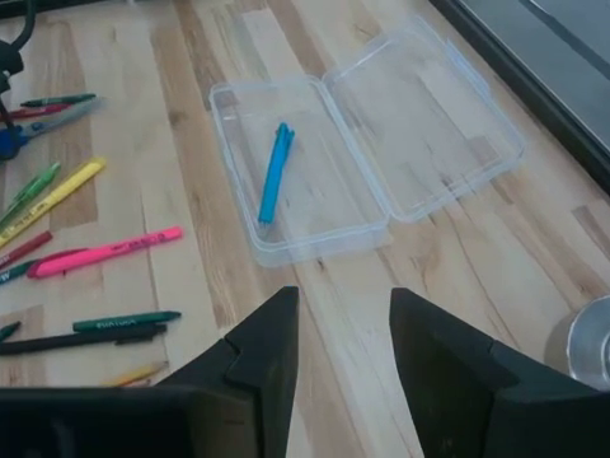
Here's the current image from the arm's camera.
Would denying that the blue pen @ (281, 152) is to the left of the pink marker @ (69, 260) be a mistake? Answer in JSON. Answer: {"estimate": "no"}
If the yellow highlighter @ (92, 167) were turned to face the blue pen @ (281, 152), would it be facing to the left or right in the photo? Answer in JSON. Answer: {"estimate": "right"}
If the photo were a map with north at the top, would the blue pen @ (281, 152) be south of the pink marker @ (69, 260)? Answer in JSON. Answer: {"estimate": "no"}
